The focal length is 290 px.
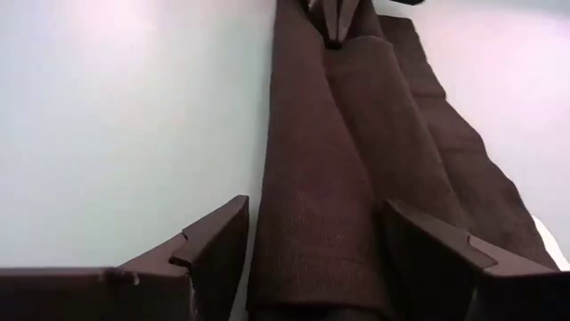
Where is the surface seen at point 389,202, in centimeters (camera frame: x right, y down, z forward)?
(3.5, 1.4, 10.0)

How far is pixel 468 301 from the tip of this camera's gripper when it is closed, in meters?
0.056

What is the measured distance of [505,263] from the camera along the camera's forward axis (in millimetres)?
60

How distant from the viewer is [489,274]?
0.187 feet

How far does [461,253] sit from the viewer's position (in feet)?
0.213

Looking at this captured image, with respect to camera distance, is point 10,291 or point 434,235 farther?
point 434,235

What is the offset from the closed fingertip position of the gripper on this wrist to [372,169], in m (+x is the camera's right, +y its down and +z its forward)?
(0.024, -0.015, 0.009)

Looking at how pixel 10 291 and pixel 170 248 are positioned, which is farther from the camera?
pixel 170 248

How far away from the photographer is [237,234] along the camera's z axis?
0.091 m

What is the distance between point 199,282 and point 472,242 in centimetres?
6.5

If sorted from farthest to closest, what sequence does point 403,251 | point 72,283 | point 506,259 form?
point 403,251
point 506,259
point 72,283

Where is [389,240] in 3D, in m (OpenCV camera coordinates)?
(0.035, 0.027, 0.099)

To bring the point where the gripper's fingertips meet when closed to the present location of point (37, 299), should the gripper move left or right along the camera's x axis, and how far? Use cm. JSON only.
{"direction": "left", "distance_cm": 4.1}

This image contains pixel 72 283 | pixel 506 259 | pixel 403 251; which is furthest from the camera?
pixel 403 251

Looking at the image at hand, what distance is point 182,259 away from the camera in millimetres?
61

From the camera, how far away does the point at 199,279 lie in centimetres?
6.4

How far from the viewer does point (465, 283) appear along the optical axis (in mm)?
64

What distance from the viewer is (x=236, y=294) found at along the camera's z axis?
0.099 meters

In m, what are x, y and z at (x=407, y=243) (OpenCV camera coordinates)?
(0.036, 0.025, 0.087)

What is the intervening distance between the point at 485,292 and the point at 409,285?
32mm

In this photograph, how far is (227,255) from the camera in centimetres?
8.2

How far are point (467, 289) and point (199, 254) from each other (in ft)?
0.197

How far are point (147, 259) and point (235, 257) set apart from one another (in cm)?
3.3

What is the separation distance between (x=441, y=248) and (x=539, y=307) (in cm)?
2.4

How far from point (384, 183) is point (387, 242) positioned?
0.080ft
